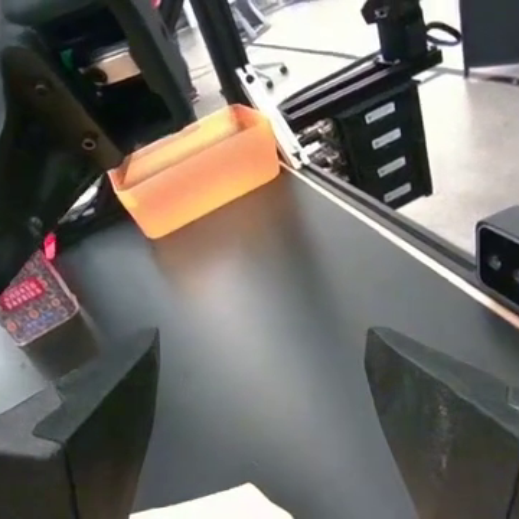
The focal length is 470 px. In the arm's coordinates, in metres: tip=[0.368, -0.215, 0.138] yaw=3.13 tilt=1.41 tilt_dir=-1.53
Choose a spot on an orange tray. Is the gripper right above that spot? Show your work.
Orange tray: pixel (206, 165)
Spot straight below the gripper: below the image
Gap right in the image ≈ -0.052 m
Gap up in the image ≈ 0.397 m
Image right, in the arm's axes = (cos(yaw), sin(yaw)) = (cos(3.13), sin(3.13)) = (-1.000, 0.012)
Image up, in the arm's axes = (-sin(yaw), cos(yaw)) = (-0.012, -1.000)
Move = gap right · image right + gap up · image up = -0.052 · (-1.000, 0.012) + 0.397 · (-0.012, -1.000) = (0.047, -0.398) m
New position = tip + move = (0.368, -0.215) + (0.047, -0.398) = (0.415, -0.613) m
Length of the move = √(0.047² + (-0.398)²) = 0.401 m
Lined up (within 0.02 m)? 0.401 ≥ 0.02, so no
